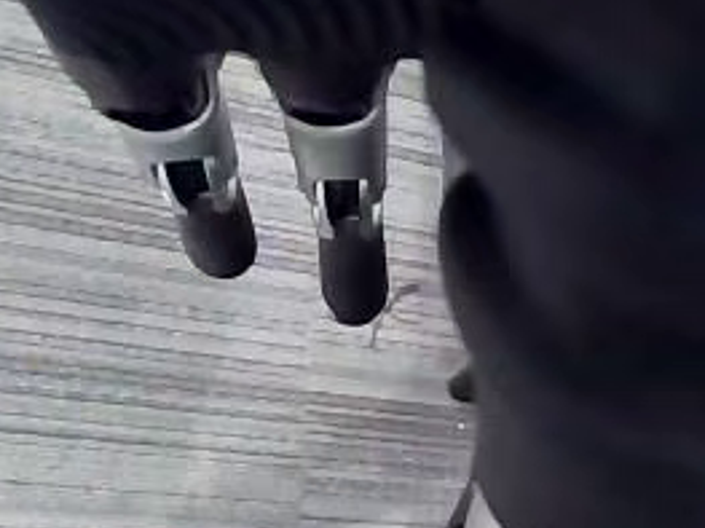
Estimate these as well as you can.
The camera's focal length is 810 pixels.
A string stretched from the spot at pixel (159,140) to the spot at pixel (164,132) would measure 4 millimeters.
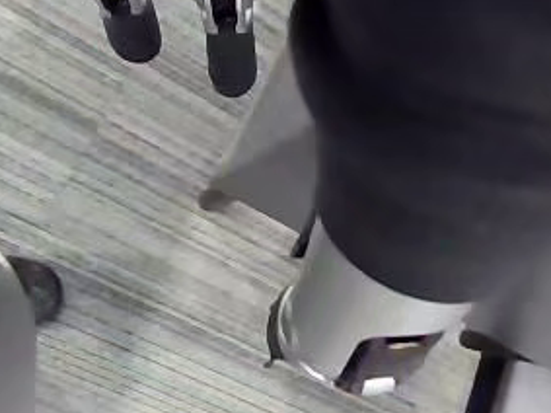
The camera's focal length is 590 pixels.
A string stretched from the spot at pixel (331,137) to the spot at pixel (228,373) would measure 614 millimeters.
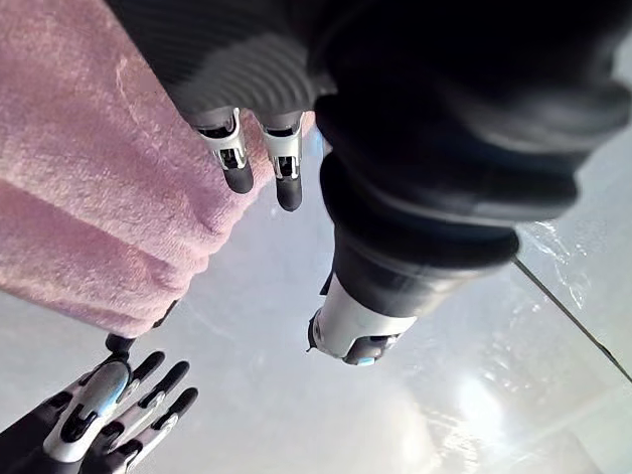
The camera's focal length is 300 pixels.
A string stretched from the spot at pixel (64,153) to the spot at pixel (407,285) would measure 157 millimeters.
